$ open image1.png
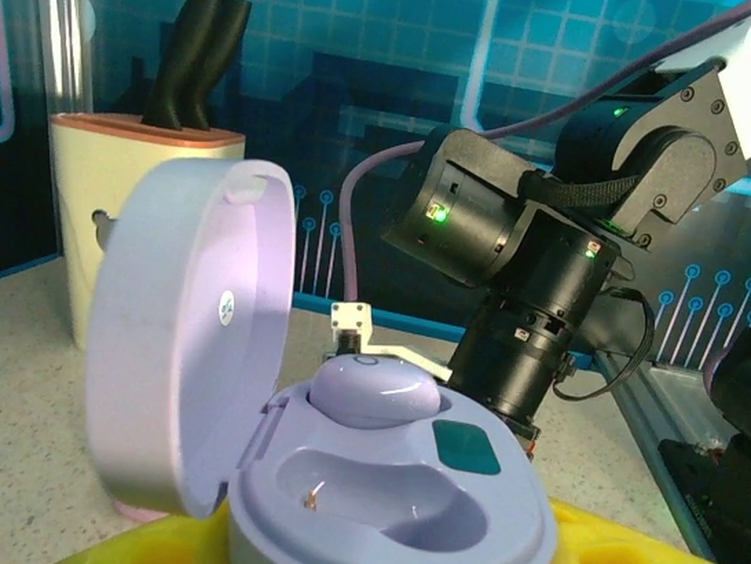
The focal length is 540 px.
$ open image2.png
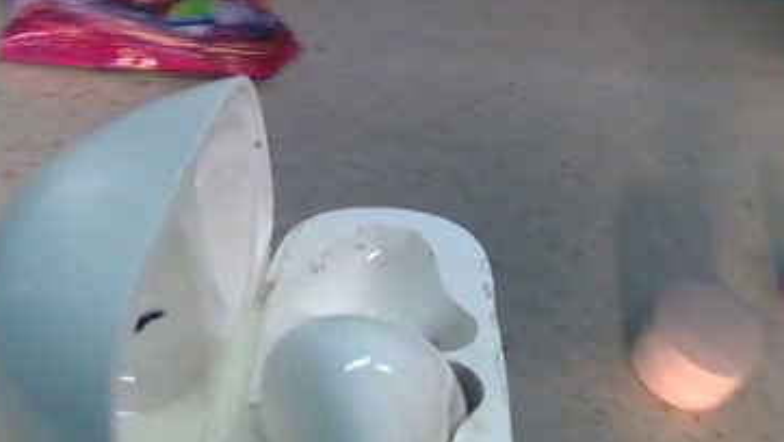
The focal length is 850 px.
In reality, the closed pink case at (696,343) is 3.8 cm wide.
